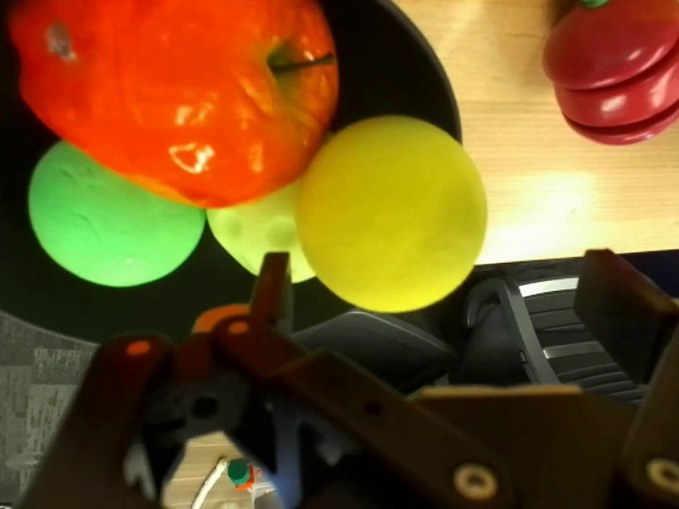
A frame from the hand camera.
(1) From the camera, how far is the surface at (223, 393)?
(A) 0.106 metres
(B) 0.029 metres
(C) 0.045 metres
(D) 0.069 metres
Solution: A
(2) Where along the depth axis is the surface at (614, 410), counting from the camera?
(A) 0.189 metres
(B) 0.846 metres
(C) 0.089 metres
(D) 0.399 metres
Solution: C
(3) For this image, determine the depth of the surface at (18, 422).
(A) 2.106 metres
(B) 4.260 metres
Solution: A
(4) Calculate the distance from the surface at (18, 422) to the surface at (601, 329).
(A) 4.296 metres
(B) 7.473 metres
(C) 2.470 metres
(D) 1.420 metres
Solution: C
